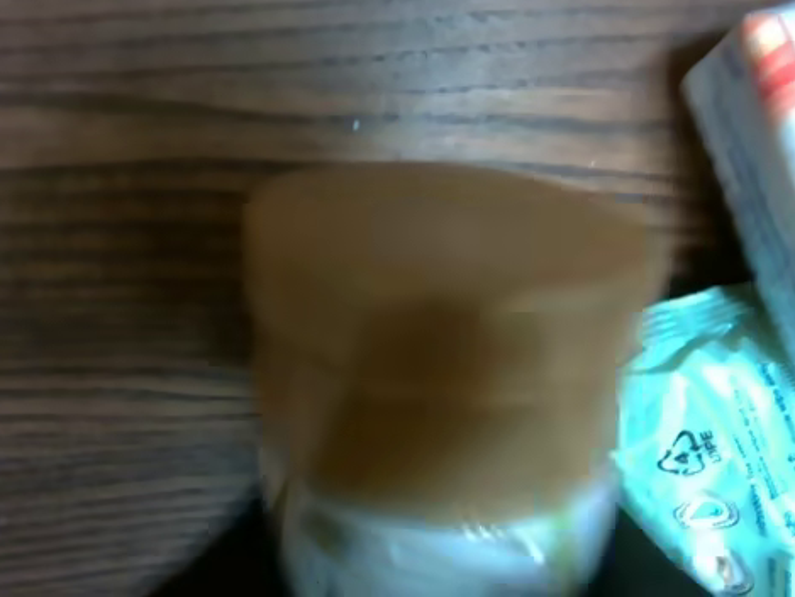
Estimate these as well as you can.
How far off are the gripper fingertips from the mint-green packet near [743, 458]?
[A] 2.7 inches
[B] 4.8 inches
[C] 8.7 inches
A
